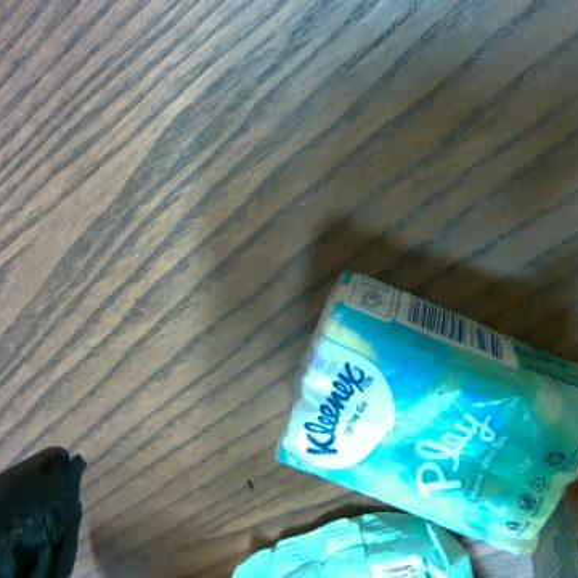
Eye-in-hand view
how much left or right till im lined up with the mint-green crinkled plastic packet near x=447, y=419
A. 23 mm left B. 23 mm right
B.
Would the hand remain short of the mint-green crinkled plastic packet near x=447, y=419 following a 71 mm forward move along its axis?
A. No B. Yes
A.
